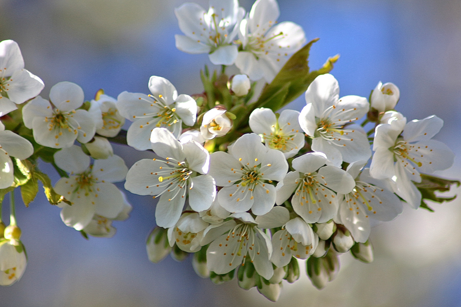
> How wide should I open the fingers to get around the open blossom facing camera @ column 173, row 177? Answer in centimetres. A rough figure will do.
3 cm.
> please estimate depth for the flower stem @ column 12, row 209
Answer in centimetres. A rough figure will do.
14 cm.
> narrower than 2 cm, the unopened flower bud @ column 157, row 245? True or false?
True.
